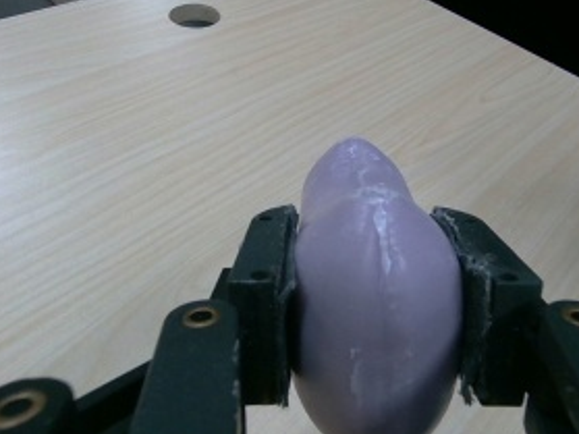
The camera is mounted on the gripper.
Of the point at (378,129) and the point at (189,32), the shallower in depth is the point at (378,129).
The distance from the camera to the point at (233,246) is eleven inches.
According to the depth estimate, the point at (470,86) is seventeen inches from the camera.
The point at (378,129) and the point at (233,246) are six inches apart.
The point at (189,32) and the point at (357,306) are seventeen inches apart.
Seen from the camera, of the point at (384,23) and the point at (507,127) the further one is the point at (384,23).
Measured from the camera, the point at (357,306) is three inches away.
